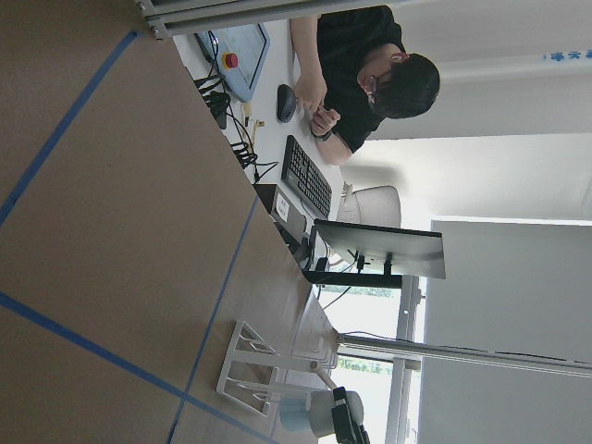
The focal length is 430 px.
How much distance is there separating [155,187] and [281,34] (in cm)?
80.3

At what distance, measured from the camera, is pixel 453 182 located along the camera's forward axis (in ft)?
8.416

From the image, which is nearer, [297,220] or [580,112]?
[297,220]

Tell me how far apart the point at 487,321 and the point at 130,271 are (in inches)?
95.24

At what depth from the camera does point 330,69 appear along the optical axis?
4.936 ft

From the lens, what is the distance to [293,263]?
1073 mm

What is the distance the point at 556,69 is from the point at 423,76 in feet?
4.196

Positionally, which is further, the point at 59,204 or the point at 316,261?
the point at 316,261

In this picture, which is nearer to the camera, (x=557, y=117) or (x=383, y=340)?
(x=383, y=340)

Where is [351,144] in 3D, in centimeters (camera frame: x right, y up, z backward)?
(20.6, 30.0, -161.9)

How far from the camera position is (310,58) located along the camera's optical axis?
1243 mm

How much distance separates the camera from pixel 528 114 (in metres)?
2.156

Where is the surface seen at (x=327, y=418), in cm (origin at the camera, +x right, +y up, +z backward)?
(5.4, -33.4, -73.9)

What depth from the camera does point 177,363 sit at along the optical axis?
643 millimetres

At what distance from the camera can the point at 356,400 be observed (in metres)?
0.758

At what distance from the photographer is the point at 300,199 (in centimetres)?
137.7

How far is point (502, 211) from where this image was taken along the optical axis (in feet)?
8.891

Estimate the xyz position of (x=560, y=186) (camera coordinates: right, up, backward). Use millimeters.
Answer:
(1474, 213, -2399)

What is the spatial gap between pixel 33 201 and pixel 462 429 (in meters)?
2.404

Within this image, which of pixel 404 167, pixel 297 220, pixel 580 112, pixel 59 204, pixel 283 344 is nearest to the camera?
pixel 59 204

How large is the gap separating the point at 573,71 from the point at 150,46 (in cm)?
227.2

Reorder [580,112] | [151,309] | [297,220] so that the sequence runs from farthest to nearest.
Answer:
1. [580,112]
2. [297,220]
3. [151,309]

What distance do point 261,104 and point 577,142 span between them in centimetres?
177.2
